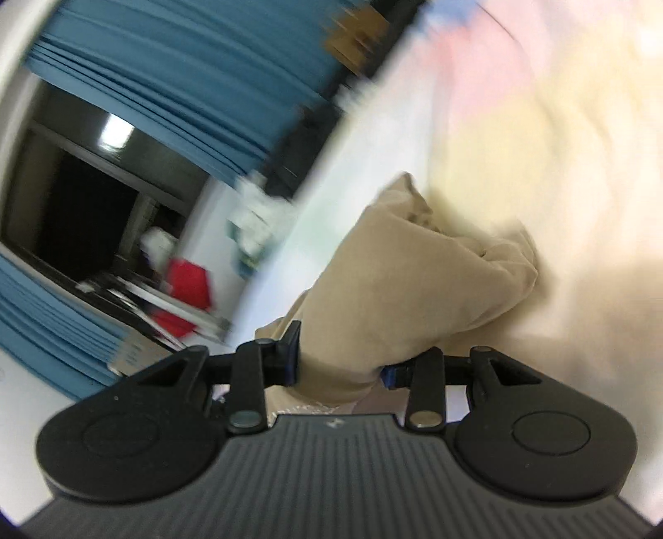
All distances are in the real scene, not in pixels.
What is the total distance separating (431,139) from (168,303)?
106.5 cm

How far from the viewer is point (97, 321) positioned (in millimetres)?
1400

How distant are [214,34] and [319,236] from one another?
145.5 centimetres

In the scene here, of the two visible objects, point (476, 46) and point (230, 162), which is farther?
point (230, 162)

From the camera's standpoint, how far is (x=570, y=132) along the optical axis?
148mm

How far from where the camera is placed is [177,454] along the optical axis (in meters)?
0.04

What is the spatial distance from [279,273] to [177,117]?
124.8 cm

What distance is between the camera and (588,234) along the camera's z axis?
0.12 metres

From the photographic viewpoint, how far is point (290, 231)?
51.9cm

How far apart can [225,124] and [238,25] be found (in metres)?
0.57

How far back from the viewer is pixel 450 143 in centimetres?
26.3

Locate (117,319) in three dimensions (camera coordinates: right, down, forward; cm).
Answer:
(-139.0, 39.0, 155.1)

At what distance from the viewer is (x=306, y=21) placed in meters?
1.27

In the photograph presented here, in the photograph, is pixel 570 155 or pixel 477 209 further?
pixel 477 209

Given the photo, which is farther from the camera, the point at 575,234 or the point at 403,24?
the point at 403,24

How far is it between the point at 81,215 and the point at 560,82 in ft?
7.22

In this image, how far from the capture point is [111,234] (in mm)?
1552

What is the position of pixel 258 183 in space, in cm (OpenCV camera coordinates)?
(-32.2, -30.6, 120.7)

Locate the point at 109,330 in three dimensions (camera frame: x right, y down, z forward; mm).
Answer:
(-1369, 438, 1432)

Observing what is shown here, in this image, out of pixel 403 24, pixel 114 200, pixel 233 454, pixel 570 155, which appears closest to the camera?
pixel 233 454

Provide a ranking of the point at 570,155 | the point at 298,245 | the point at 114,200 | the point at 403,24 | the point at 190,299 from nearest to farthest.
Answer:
the point at 570,155 < the point at 298,245 < the point at 403,24 < the point at 190,299 < the point at 114,200

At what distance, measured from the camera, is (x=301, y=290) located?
0.40m

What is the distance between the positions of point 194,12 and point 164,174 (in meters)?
0.94
